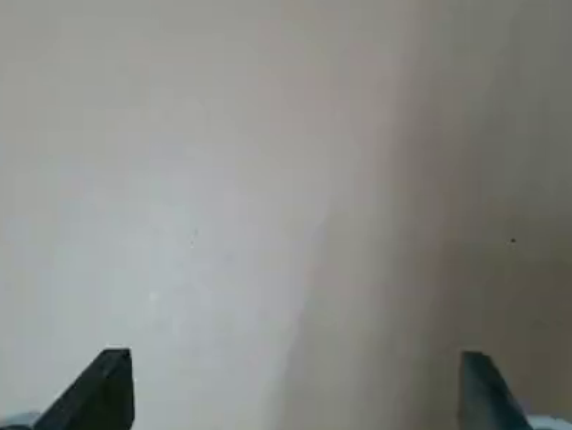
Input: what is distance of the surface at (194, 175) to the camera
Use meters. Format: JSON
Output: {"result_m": 0.528}
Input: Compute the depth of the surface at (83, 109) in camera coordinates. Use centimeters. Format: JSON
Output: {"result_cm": 52.5}
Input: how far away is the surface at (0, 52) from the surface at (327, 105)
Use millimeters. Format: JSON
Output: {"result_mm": 305}
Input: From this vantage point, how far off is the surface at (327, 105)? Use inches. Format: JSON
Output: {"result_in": 20.1}
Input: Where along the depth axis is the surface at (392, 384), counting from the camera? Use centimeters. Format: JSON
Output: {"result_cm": 54.4}
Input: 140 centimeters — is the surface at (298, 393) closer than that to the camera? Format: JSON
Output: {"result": true}
